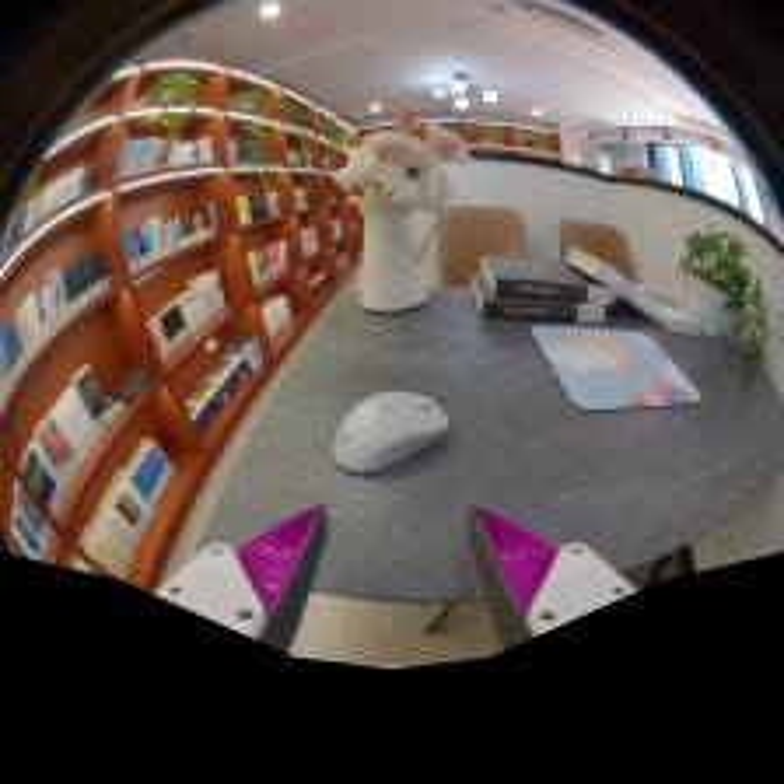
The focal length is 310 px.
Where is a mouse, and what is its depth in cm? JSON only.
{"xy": [383, 432], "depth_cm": 24.9}
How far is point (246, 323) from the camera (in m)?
1.738
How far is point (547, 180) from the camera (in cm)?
108.8
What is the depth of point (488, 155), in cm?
107.6
